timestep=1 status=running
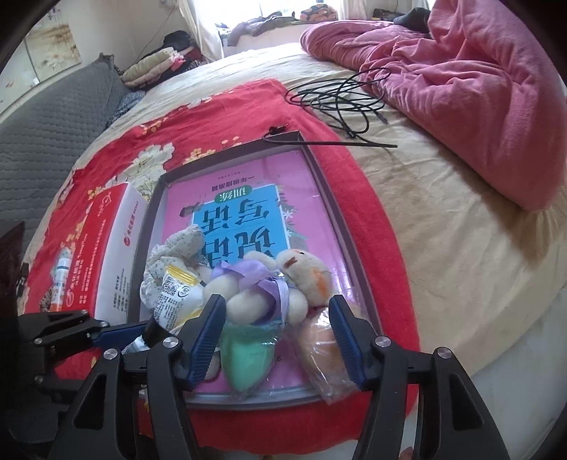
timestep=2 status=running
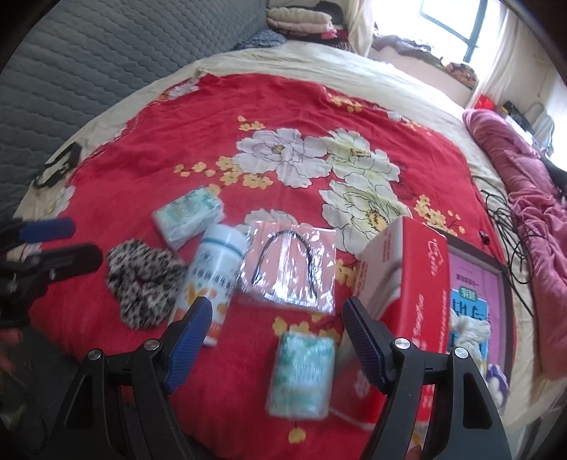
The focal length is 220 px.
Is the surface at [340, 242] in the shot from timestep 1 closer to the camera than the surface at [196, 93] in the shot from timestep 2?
Yes.
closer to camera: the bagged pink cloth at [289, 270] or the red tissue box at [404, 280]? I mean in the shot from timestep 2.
The red tissue box.
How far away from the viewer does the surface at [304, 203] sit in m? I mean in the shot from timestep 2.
0.275 m.
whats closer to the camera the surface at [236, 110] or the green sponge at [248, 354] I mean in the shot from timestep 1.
The green sponge at [248, 354].
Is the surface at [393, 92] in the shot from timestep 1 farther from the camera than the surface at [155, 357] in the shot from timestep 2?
Yes.
